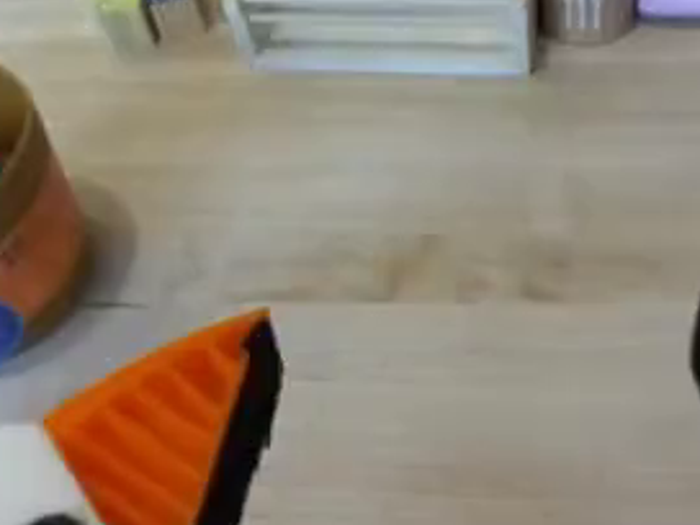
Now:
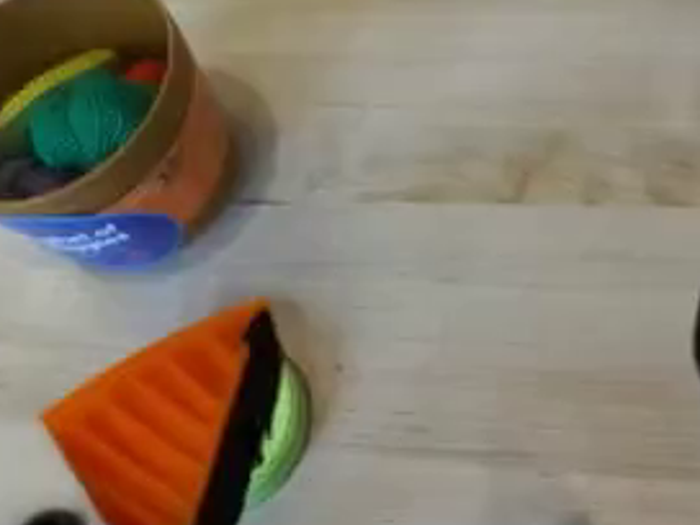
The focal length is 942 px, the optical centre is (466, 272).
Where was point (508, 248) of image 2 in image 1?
[379, 344]
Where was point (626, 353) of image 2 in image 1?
[503, 445]
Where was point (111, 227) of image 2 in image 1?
out of view
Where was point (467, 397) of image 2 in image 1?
[331, 496]
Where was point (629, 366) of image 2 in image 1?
[506, 457]
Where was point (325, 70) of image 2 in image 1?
[194, 181]
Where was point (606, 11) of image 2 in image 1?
[476, 130]
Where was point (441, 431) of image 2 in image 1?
out of view
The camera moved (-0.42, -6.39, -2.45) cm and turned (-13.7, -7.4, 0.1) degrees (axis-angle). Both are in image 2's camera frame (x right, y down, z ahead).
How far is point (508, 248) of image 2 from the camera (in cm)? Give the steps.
Match in image 1: (379, 344)
Lens distortion: small
Corrected for the turn = (379, 344) rotated by (13.7, 7.4, -0.1) degrees = (501, 117)
Parallax in y = 117 − 248 = -131 px
Pixels from centre = 117 − 272 = -155 px
Depth = (focal length × move down − pixels from centre × move ahead) ÷ parallax = (942 × (-6.39) − (-155) × (-2.45)) ÷ (-131) = (-6019.38 − 379.75) ÷ (-131) = -6399.13 ÷ (-131) = 48.8 cm
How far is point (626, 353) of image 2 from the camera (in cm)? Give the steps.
Match in image 1: (503, 445)
Lens distortion: small
Corrected for the turn = (503, 445) rotated by (13.7, 7.4, -0.1) degrees = (625, 218)
Parallax in y = 218 − 353 = -135 px
Pixels from centre = 218 − 272 = -54 px
Depth = (focal length × move down − pixels from centre × move ahead) ÷ parallax = (942 × (-6.39) − (-54) × (-2.45)) ÷ (-135) = (-6019.38 − 132.3) ÷ (-135) = -6151.68 ÷ (-135) = 45.6 cm
